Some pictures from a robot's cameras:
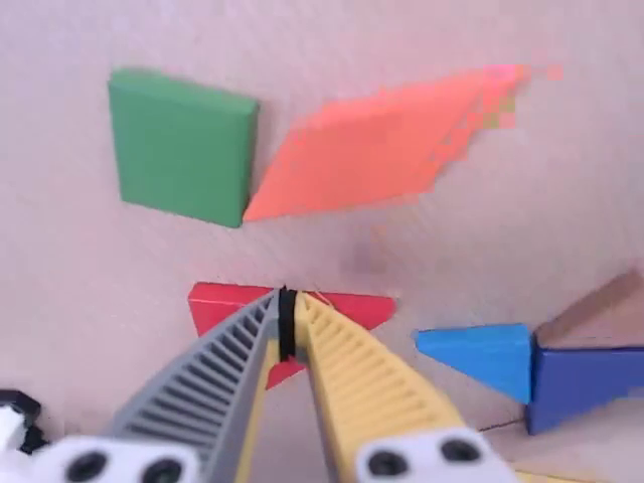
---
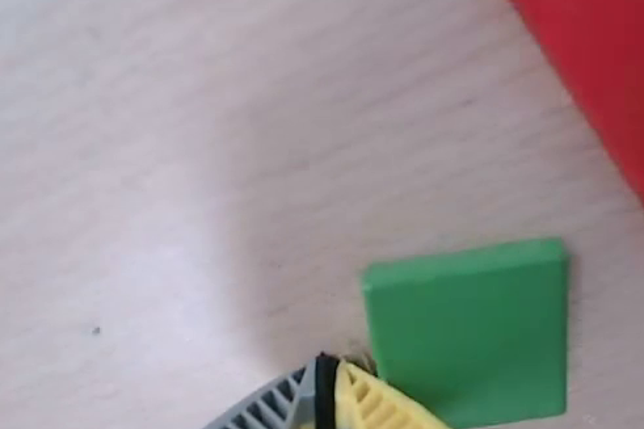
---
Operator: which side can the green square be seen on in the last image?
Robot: right
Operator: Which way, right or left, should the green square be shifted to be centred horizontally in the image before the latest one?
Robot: right
